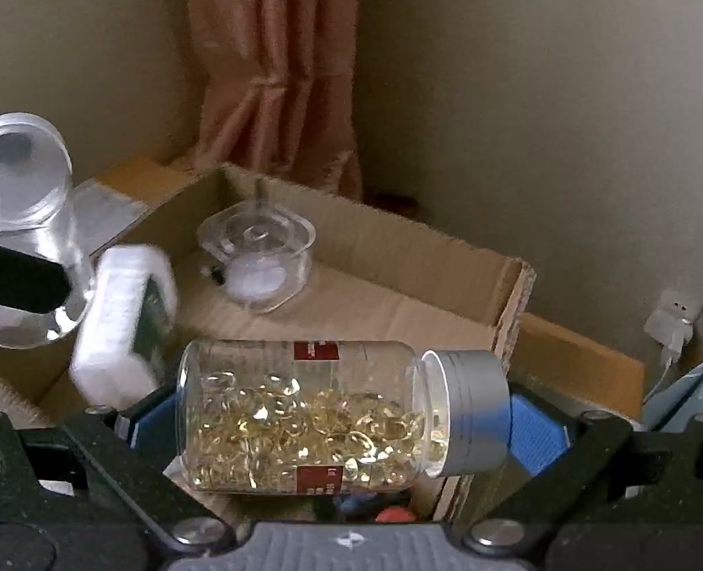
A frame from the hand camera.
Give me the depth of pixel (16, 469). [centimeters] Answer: 6.2 cm
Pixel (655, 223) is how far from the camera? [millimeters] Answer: 736 mm
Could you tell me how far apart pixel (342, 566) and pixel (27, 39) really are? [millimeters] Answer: 680 mm
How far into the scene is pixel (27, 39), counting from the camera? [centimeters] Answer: 48.4 cm
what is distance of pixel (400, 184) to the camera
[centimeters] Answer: 100.3 cm
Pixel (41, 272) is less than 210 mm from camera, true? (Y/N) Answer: Y
